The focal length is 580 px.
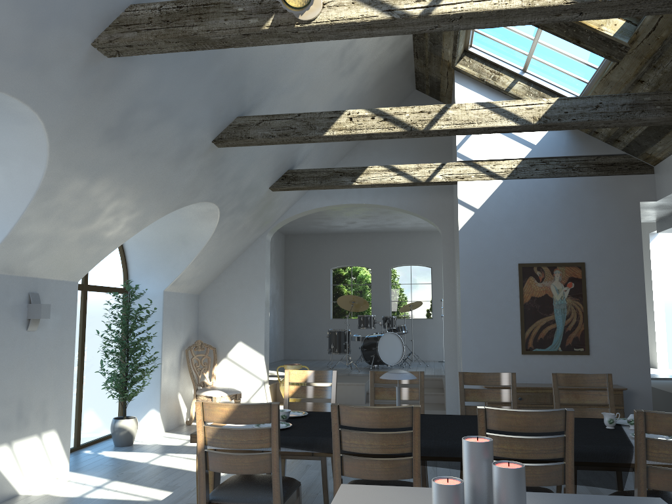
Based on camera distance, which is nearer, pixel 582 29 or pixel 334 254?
pixel 582 29

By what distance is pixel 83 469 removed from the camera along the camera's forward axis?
5.65 meters

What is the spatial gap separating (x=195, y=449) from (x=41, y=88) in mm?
4397

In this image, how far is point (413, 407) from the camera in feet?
9.73

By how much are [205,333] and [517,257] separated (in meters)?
4.58

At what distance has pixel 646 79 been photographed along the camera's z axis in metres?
5.16

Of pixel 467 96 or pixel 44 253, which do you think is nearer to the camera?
pixel 44 253

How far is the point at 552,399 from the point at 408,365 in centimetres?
568

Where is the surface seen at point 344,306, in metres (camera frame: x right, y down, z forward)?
(0.17, 1.04, 11.17)

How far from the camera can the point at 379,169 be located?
7193mm

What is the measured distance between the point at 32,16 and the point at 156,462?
4.40 meters

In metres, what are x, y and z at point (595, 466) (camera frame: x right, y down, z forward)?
(1.42, 1.17, 3.19)

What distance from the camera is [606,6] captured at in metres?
3.11

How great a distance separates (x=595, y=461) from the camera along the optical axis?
3.19 meters

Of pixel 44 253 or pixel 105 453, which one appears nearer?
pixel 44 253

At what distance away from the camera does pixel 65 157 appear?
13.6 feet

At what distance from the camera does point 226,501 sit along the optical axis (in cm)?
318

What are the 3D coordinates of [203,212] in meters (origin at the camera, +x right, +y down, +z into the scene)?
(-1.57, -0.46, 6.90)

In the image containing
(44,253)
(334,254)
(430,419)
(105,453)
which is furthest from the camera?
(334,254)

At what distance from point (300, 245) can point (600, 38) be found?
9555mm

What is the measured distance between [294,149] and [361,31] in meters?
3.72

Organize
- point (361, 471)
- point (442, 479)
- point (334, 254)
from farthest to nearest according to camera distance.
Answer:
point (334, 254) > point (361, 471) > point (442, 479)

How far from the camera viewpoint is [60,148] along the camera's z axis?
404 centimetres
